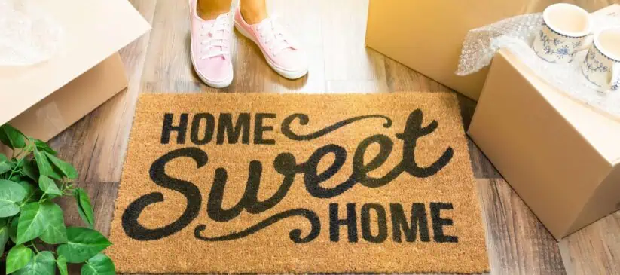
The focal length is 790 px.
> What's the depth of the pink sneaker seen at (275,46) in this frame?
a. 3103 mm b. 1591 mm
b
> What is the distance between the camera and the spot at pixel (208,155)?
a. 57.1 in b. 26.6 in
a
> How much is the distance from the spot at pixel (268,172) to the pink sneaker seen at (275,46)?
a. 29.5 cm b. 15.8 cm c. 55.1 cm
a
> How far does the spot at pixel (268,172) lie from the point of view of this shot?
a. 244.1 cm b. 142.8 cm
b
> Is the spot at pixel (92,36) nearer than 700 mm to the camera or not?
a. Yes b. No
b
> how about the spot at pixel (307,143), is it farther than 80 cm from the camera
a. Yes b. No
a
